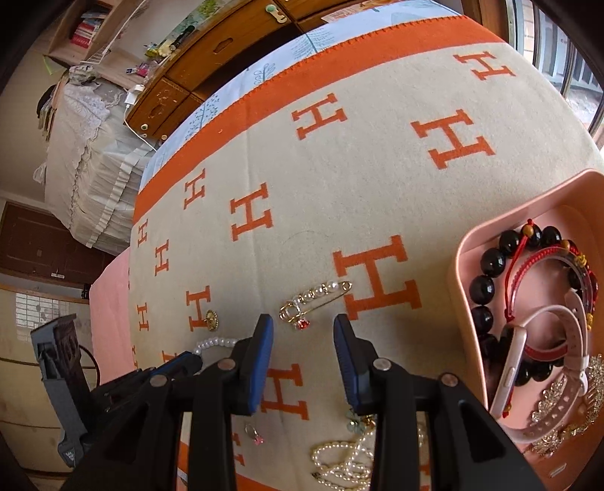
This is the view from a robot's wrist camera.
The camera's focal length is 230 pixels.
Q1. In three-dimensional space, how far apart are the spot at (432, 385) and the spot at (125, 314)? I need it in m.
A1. 0.960 m

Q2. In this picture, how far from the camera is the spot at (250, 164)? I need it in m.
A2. 0.207 m

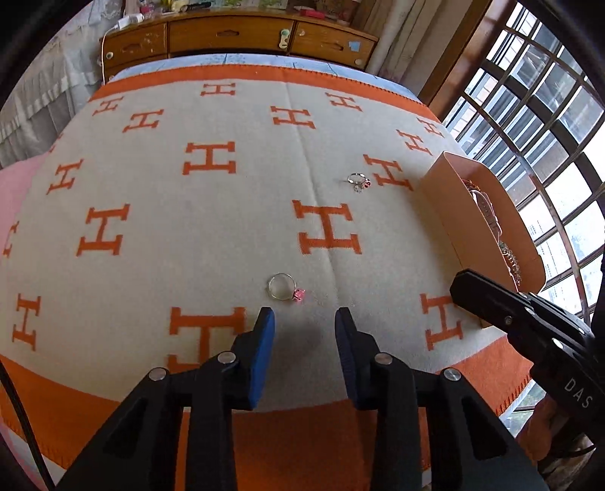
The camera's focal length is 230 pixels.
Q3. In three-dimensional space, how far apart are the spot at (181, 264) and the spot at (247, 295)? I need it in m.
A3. 0.047 m

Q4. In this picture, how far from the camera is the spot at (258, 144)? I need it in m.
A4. 0.194 m

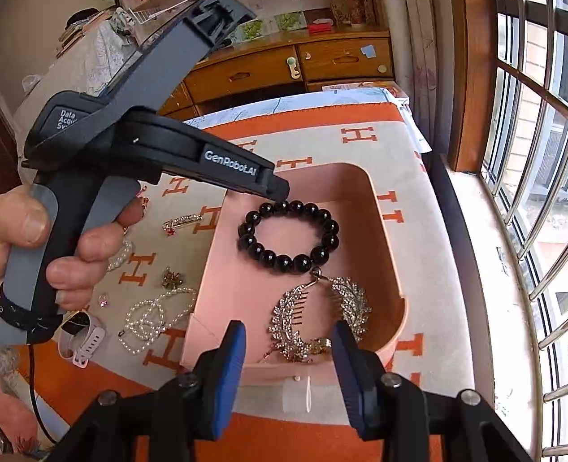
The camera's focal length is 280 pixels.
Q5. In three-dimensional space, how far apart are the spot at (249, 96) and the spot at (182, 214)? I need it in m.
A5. 0.916 m

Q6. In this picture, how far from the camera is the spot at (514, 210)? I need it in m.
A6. 0.526 m

